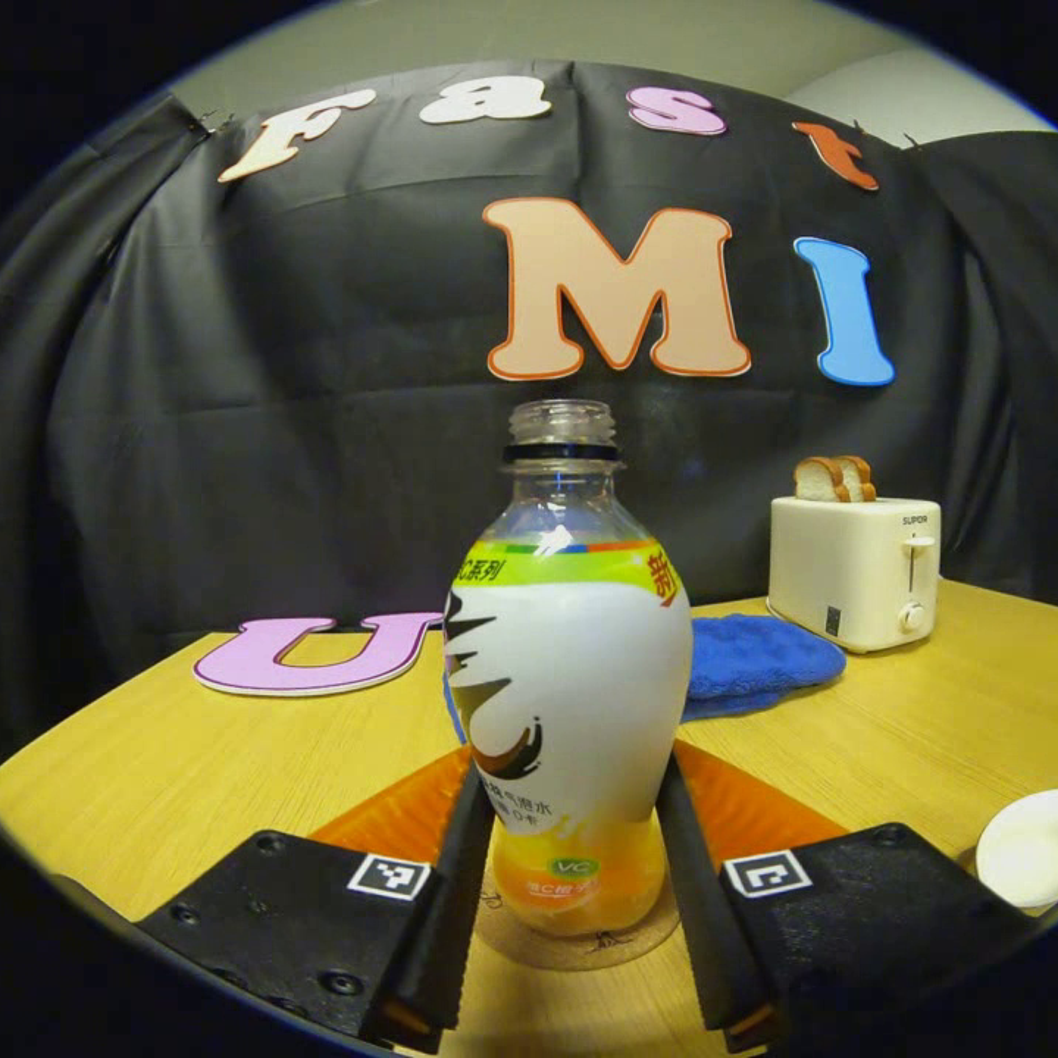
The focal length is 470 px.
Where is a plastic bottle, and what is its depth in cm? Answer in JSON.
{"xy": [567, 600], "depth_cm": 9.0}
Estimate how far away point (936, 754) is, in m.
0.21
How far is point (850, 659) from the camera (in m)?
0.39
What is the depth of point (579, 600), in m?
0.09
